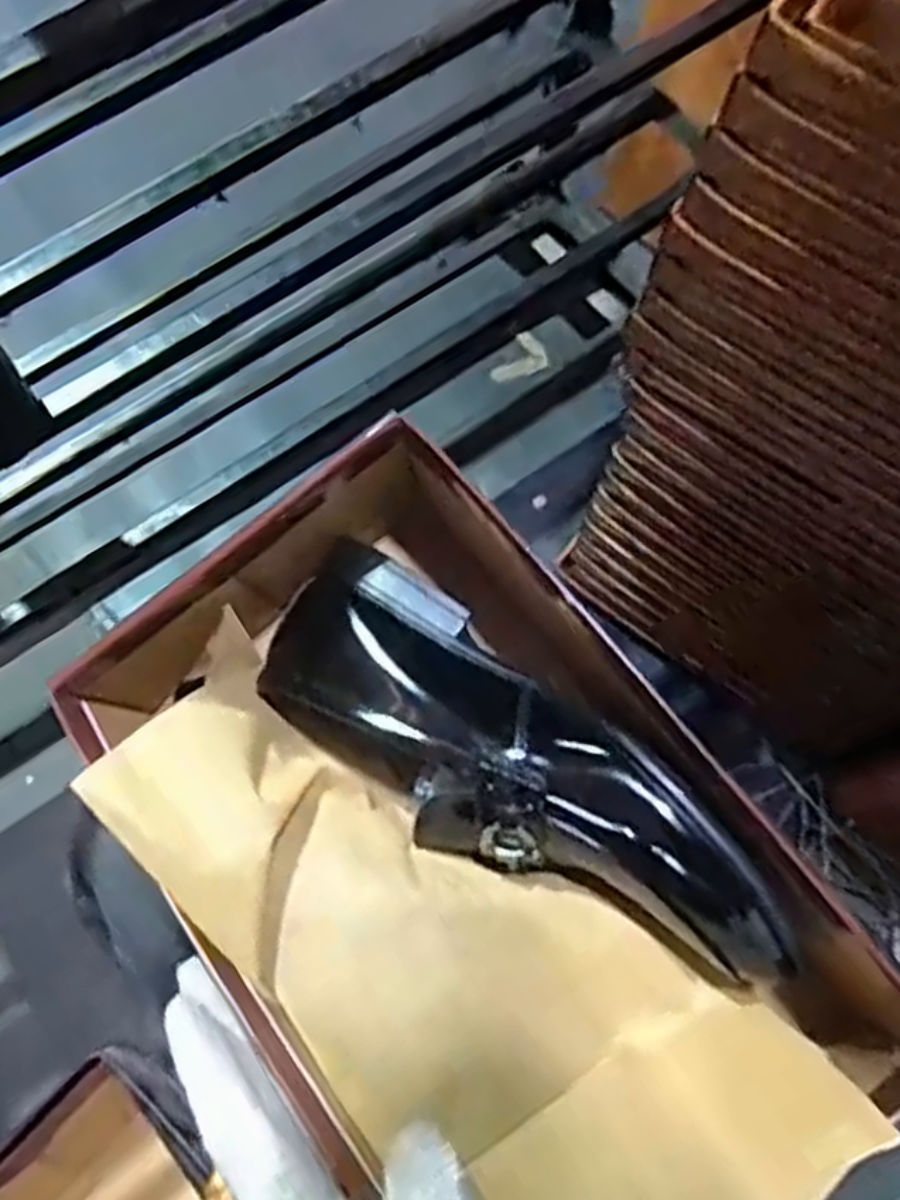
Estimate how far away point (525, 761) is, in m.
0.40
